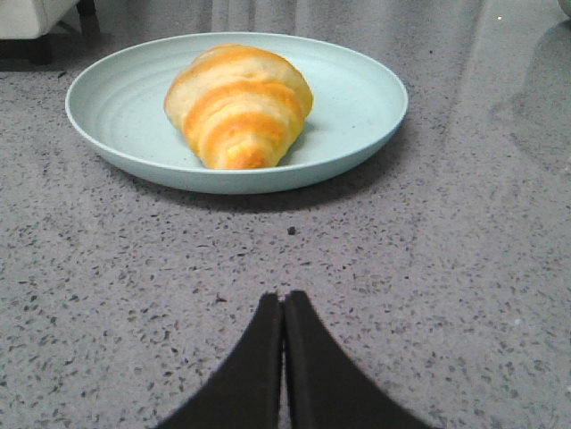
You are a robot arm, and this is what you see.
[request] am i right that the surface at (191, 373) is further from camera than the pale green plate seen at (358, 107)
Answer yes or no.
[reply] no
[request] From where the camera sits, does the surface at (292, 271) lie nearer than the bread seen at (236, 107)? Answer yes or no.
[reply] yes
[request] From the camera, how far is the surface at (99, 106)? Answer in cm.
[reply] Approximately 26.9 centimetres.
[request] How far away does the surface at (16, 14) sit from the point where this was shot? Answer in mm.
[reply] The surface at (16, 14) sits about 310 millimetres away.
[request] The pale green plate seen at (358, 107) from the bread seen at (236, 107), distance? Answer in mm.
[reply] Straight line: 110 millimetres.
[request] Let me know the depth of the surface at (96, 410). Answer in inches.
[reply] The camera is 5.3 inches from the surface at (96, 410).
